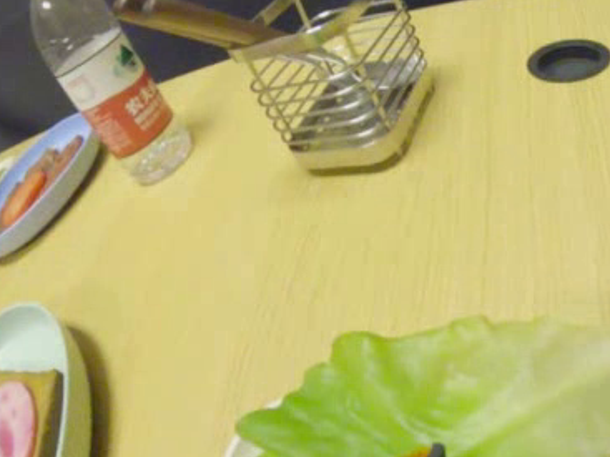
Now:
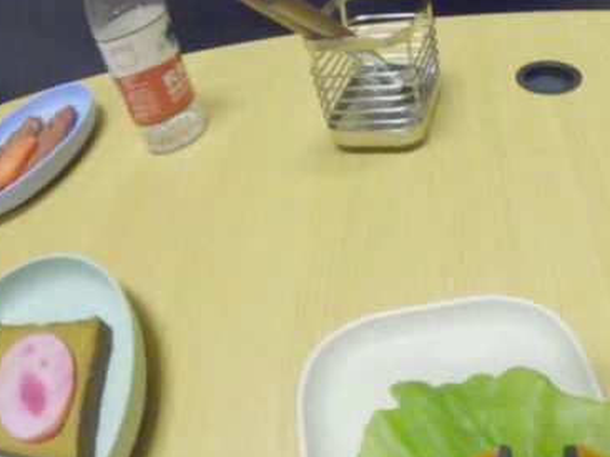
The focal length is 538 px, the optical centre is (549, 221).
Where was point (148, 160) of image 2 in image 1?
[135, 191]
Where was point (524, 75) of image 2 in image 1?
[539, 61]
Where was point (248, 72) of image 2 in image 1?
[250, 83]
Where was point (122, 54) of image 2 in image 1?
[78, 86]
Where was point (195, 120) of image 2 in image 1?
[179, 145]
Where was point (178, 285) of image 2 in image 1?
[140, 328]
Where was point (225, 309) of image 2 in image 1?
[164, 366]
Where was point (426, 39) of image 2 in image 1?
[396, 30]
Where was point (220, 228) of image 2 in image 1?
[179, 268]
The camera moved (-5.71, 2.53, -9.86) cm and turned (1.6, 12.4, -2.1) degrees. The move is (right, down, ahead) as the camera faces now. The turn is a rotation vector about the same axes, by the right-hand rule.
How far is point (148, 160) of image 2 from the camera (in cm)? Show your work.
Same point in image 1: (135, 191)
Lens distortion: too large to triangulate
Estimated depth: about 36.4 cm
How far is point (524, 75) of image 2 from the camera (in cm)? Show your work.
Same point in image 1: (539, 61)
Lens distortion: too large to triangulate
Estimated depth: about 45.4 cm
